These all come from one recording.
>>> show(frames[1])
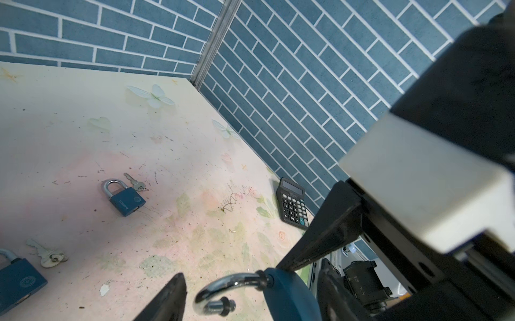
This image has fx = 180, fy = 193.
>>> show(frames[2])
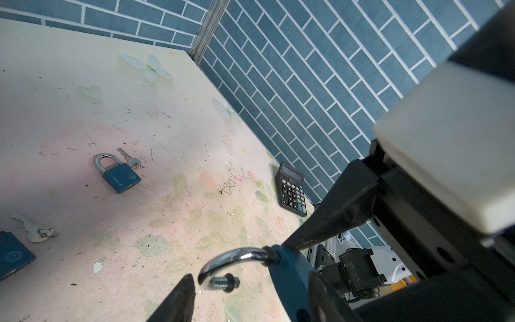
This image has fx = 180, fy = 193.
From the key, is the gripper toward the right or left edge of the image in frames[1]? right
